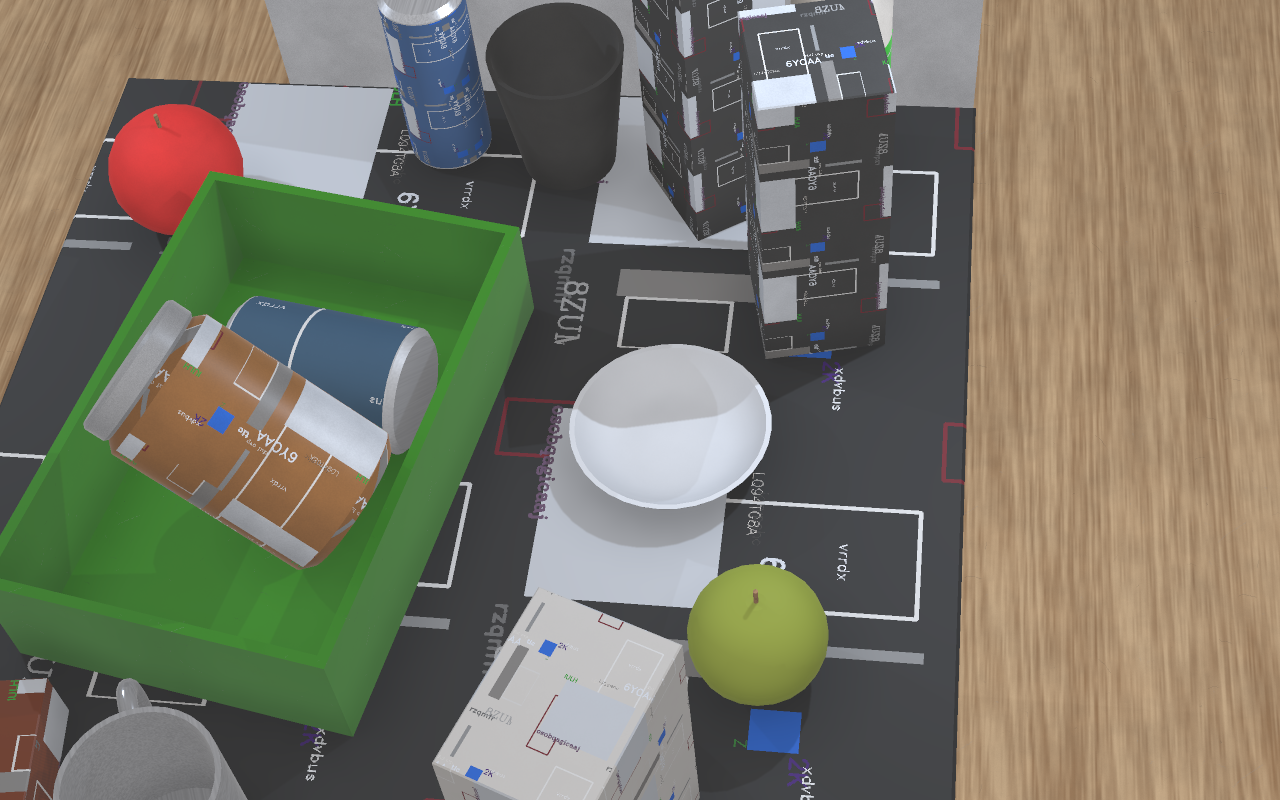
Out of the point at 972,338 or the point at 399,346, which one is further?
the point at 972,338

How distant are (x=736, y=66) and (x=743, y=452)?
0.222 m

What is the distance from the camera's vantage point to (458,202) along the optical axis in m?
1.238

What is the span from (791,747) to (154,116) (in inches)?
21.66

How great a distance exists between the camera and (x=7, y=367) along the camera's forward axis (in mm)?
2181

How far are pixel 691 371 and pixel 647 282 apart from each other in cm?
8.5

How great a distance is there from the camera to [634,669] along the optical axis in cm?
84.6

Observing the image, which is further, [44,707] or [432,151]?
[432,151]

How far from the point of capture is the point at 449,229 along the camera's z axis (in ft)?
3.713

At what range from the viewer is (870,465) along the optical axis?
109.4 cm

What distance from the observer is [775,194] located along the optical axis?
3.373 feet

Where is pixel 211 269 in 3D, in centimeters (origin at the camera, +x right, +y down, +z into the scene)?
(-26.4, -8.0, 118.0)

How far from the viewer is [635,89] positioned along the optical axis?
166.2 cm

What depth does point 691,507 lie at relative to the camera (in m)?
1.086

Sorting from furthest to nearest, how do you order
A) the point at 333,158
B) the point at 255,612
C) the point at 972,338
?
the point at 972,338 > the point at 333,158 > the point at 255,612

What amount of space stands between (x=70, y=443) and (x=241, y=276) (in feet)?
0.636

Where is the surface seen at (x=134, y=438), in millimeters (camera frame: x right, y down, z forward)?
(-248, 19, 942)
